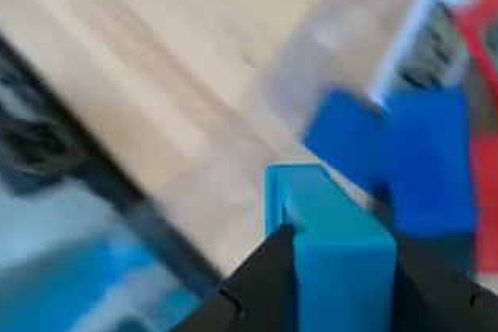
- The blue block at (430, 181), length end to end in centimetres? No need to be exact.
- 6 cm
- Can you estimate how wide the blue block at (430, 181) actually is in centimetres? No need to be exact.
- 3 cm
